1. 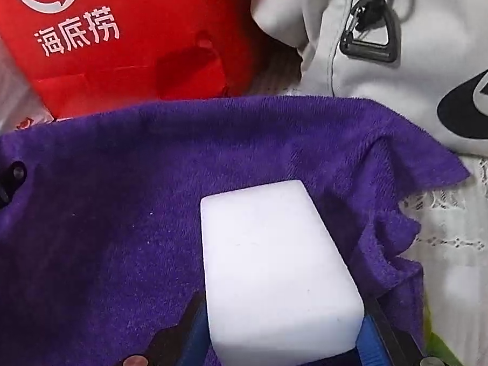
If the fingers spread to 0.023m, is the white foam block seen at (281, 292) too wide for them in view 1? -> yes
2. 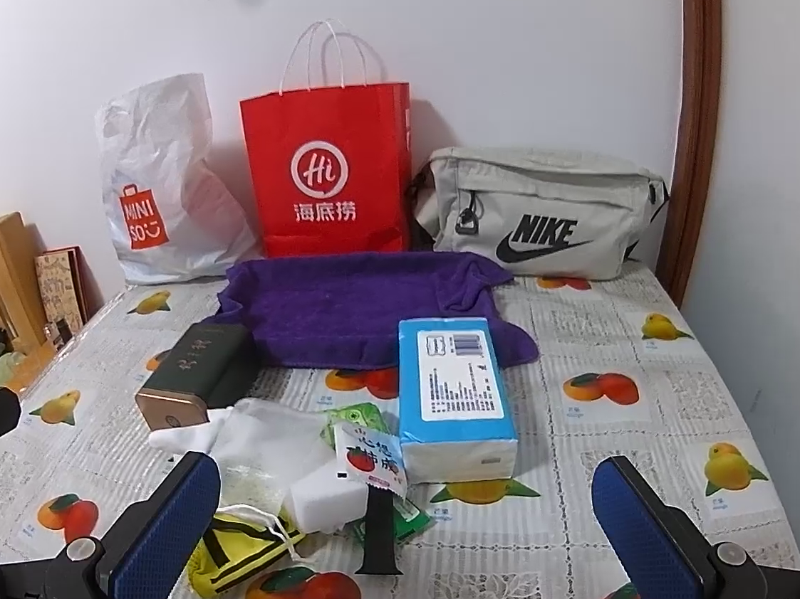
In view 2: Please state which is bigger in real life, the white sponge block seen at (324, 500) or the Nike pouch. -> the Nike pouch
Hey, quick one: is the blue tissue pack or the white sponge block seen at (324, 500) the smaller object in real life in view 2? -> the white sponge block
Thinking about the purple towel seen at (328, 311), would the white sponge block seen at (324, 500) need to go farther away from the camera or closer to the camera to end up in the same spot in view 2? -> farther
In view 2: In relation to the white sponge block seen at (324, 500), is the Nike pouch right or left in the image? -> right
